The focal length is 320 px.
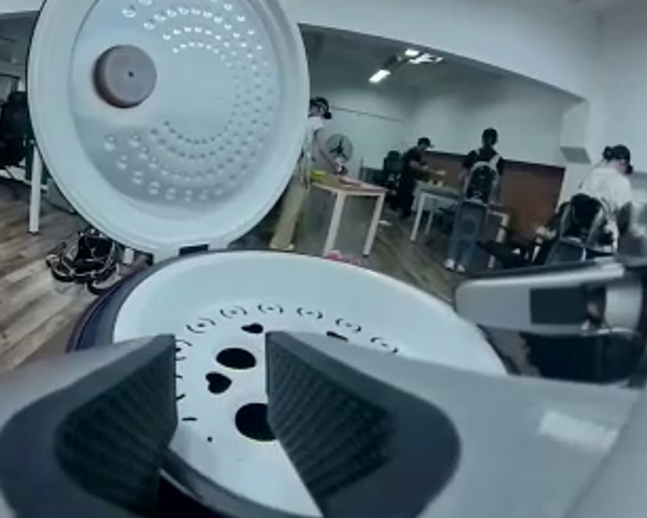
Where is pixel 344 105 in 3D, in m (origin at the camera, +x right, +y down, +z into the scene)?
(0.451, -2.468, 4.991)

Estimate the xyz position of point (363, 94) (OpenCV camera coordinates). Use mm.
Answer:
(779, -2619, 4948)

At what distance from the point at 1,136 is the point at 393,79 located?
559.7cm

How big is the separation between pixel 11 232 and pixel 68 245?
0.65 meters

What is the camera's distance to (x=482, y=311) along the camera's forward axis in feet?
0.65

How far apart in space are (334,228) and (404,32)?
183.5cm

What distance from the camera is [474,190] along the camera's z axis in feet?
11.67

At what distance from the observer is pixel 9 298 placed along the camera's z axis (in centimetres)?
120.9

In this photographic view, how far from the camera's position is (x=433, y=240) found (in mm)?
4775

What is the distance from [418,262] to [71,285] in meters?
3.39

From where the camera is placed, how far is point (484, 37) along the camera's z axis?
8.260 feet

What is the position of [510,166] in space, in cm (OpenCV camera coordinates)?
(262.9, -112.5, 432.4)

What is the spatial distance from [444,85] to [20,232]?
6.06m

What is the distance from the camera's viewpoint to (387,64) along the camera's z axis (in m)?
4.77

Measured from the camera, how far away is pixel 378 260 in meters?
3.54

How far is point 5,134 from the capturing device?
1974 millimetres

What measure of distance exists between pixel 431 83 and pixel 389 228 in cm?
250.1

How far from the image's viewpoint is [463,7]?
2.40 metres
